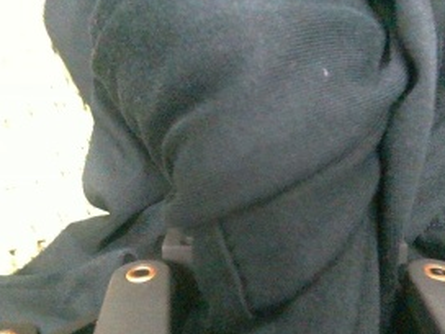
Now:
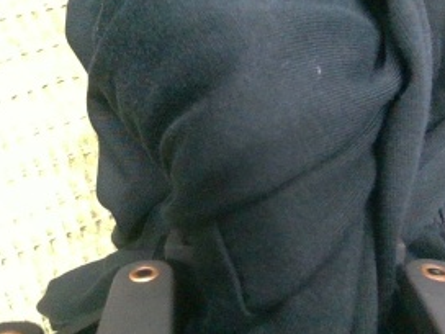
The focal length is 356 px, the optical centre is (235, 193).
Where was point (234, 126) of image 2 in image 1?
moved
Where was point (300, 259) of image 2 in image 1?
moved
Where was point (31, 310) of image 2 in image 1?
out of view
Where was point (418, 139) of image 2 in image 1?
moved
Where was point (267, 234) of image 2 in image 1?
moved
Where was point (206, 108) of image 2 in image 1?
moved
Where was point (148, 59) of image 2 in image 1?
moved
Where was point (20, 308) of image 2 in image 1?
hidden
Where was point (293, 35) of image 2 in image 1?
moved
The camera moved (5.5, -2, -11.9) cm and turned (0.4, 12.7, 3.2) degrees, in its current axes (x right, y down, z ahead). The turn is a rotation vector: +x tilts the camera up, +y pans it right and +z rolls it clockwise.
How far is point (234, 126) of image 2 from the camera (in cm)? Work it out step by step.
In image 1: it moved, so can't triangulate
Depth ≈ 6.5 cm
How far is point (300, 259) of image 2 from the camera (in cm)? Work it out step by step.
In image 1: it moved, so can't triangulate
Depth ≈ 6.9 cm
